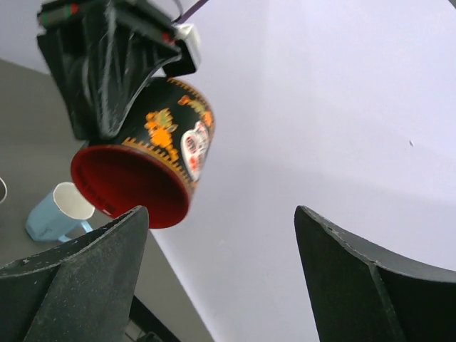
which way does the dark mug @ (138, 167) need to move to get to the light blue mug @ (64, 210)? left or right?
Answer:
Left
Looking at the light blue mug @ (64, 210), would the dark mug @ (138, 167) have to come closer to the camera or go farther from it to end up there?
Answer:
Farther
